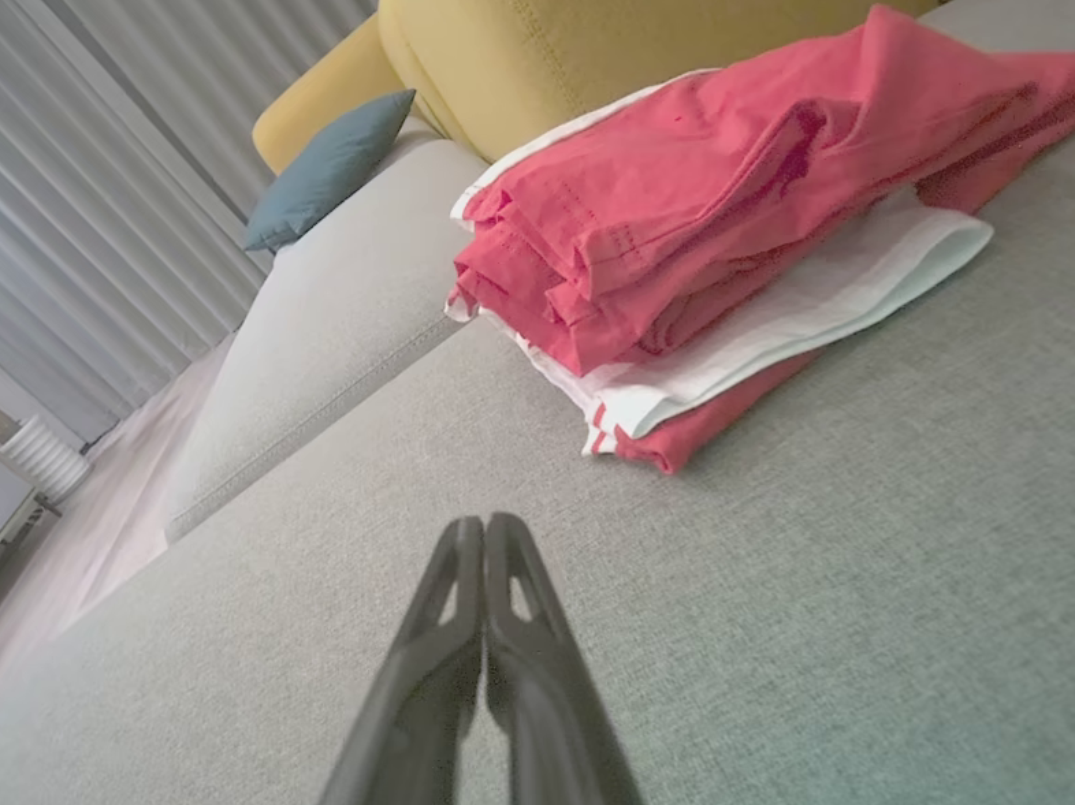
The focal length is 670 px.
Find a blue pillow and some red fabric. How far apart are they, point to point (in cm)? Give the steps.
Blue pillow: pixel (345, 151), depth ≈ 162.7 cm
Red fabric: pixel (643, 226), depth ≈ 20.5 cm
Difference across the image ≈ 81.9 cm
Depth difference = 162.7 - 20.5 = 142.2 cm
Straight-line distance = √(difference across the image² + depth difference²) = √(81.9² + 142.2²) = 164.1 cm
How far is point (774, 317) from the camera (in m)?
0.221
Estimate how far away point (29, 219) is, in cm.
341.6
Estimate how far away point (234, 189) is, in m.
3.495
